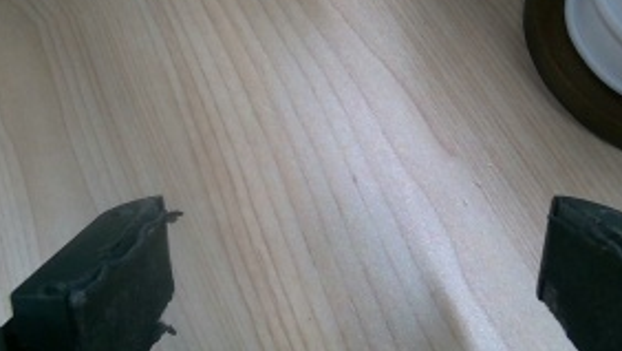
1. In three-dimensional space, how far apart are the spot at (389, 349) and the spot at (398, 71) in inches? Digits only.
3.8
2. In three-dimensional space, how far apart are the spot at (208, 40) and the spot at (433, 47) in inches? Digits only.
3.4
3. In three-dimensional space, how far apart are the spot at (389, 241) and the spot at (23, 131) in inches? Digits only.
5.5
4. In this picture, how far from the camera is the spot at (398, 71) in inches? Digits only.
7.0
